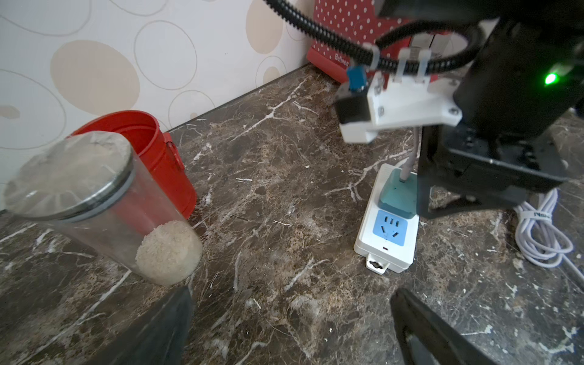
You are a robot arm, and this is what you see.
> the depth at the point at (175, 185) in inches?
The depth at the point at (175, 185) is 9.8 inches.
> the depth at the point at (384, 264) in inches?
The depth at the point at (384, 264) is 9.3 inches.
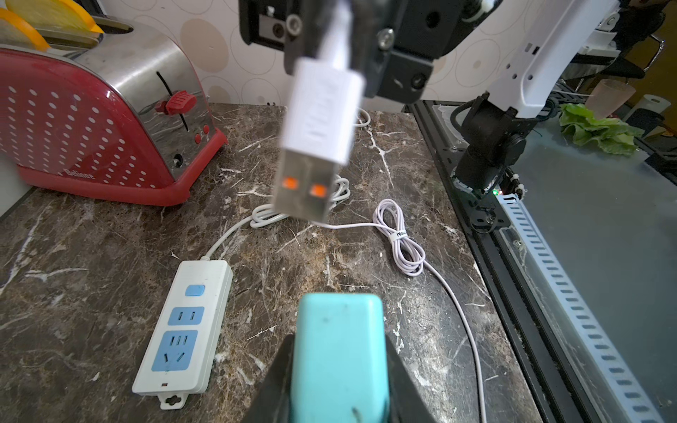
> the depth at the point at (605, 128) in inches?
The depth at the point at (605, 128) is 21.5 inches.
> the depth at the point at (515, 23) in inches?
The depth at the point at (515, 23) is 21.8 inches.
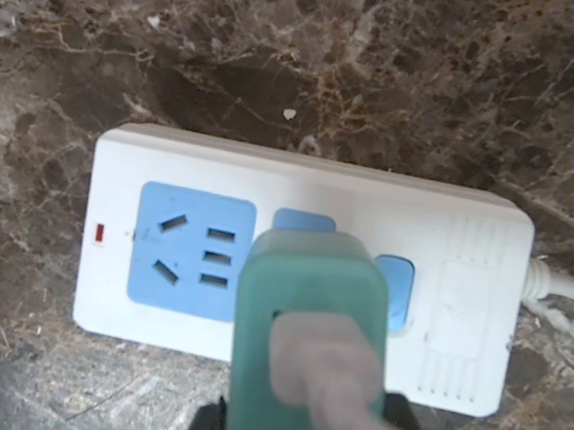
> the depth at the point at (175, 366) in inches?
The depth at the point at (175, 366) is 7.7 inches.
> the depth at the point at (36, 314) in inches?
The depth at the point at (36, 314) is 7.7 inches.
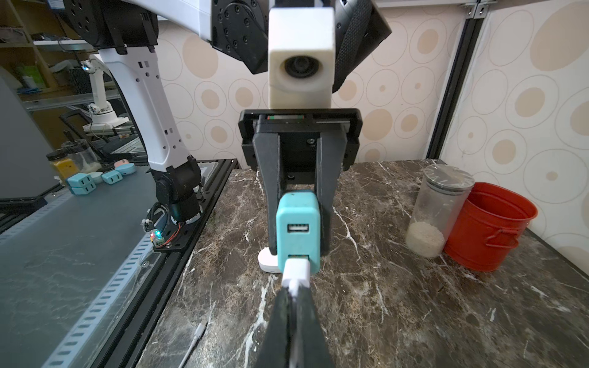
> the depth at the point at (298, 339) in inches?
The depth at the point at (298, 339) is 2.8 inches.
> the depth at the point at (359, 42) in inches?
The depth at the point at (359, 42) is 6.9 inches.
